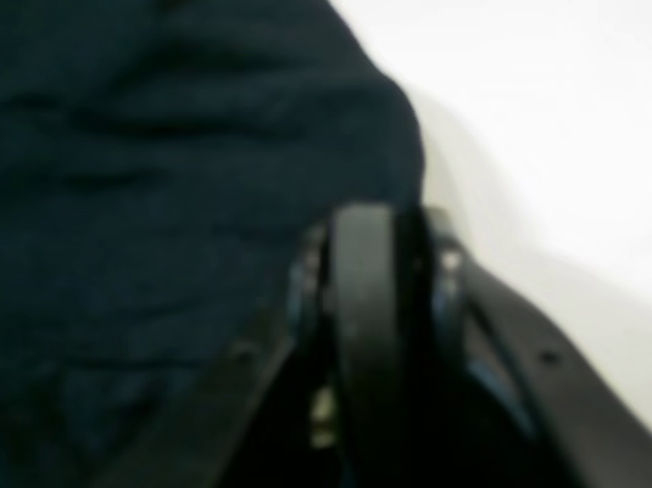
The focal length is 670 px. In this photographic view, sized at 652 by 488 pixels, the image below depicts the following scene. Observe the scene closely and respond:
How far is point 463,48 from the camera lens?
129mm

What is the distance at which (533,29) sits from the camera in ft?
0.410

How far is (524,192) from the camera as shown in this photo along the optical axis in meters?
0.116

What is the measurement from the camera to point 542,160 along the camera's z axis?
116mm

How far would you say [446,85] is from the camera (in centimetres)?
12.8

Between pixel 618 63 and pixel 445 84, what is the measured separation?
0.103 feet

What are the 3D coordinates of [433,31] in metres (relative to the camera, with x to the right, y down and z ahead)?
(0.021, -0.041, 0.133)

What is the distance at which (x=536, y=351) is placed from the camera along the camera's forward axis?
80 millimetres

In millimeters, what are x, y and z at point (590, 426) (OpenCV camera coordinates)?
(28, 19, 67)

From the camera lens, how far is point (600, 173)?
0.112 meters

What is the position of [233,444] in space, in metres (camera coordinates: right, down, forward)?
(-0.009, 0.021, 0.070)

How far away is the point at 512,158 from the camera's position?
0.118 m

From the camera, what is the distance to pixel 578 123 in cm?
11.6
